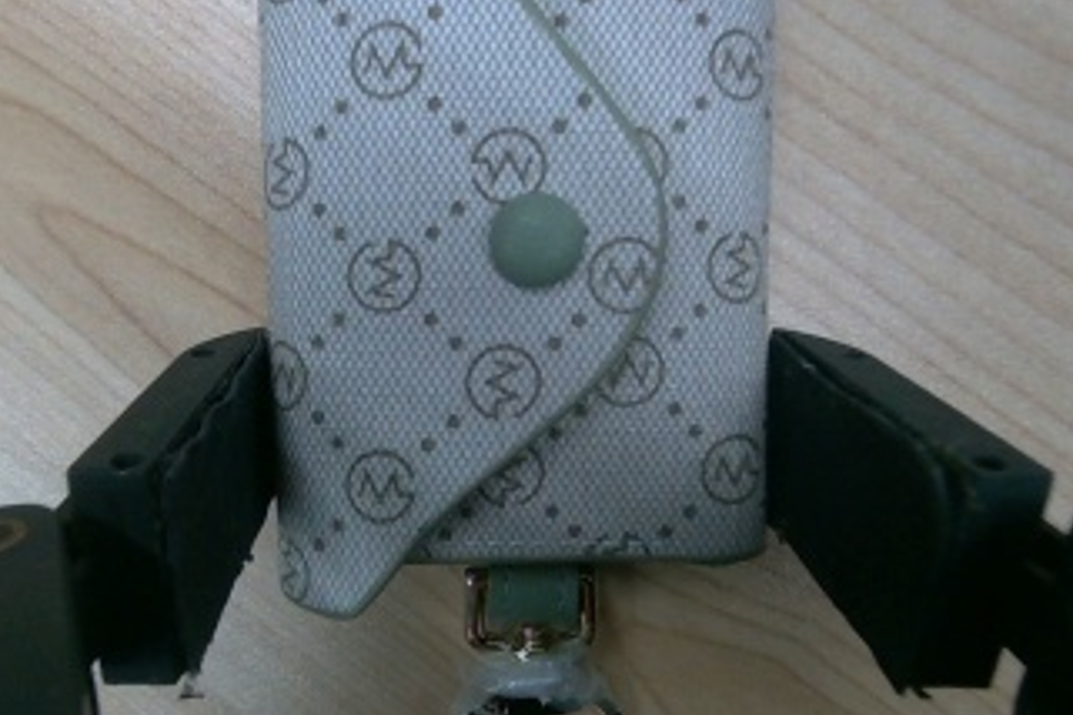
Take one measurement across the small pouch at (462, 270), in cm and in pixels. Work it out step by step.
Physical size ≈ 5.3 cm
Opposite edges: (272, 270), (763, 270)
Size in pixels = 763 - 272 = 491 px
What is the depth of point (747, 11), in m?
0.076
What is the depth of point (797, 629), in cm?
10.9
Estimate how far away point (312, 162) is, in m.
0.074
